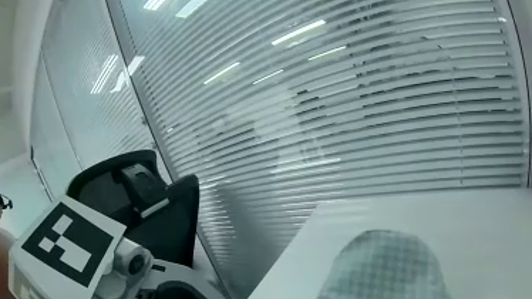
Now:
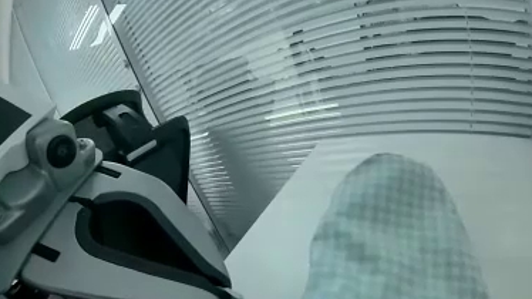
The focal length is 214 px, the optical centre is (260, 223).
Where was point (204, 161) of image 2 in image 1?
[209, 210]
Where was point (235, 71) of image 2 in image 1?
[242, 126]
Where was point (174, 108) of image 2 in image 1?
[184, 159]
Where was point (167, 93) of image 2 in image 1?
[177, 143]
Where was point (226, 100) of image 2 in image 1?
[234, 154]
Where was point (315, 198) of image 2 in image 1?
[316, 256]
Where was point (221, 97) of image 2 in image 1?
[229, 150]
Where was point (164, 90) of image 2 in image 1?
[175, 140]
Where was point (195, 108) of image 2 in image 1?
[204, 160]
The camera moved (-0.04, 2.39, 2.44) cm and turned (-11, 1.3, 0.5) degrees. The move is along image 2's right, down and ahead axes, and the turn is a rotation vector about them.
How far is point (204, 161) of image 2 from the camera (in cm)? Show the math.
In image 1: (209, 210)
Lens distortion: small
Without the rotation = (209, 210) rotated by (11, -1.3, -0.5) degrees = (202, 168)
Shift in y = 168 - 161 = 7 px, too small to triangulate
Depth ~ 80.0 cm
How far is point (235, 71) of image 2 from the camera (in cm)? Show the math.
In image 1: (242, 126)
Lens distortion: too large to triangulate
Depth ~ 51.9 cm
